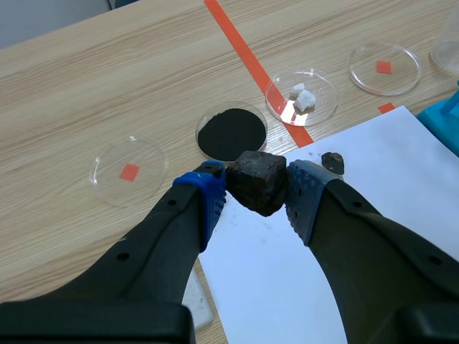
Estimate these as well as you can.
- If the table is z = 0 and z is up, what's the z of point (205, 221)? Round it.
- Its height is 17 cm.
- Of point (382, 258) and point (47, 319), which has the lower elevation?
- It's point (382, 258).
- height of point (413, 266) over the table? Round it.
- Its height is 22 cm.
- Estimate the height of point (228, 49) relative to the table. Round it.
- Its height is 0 cm.
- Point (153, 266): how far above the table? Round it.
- Its height is 21 cm.
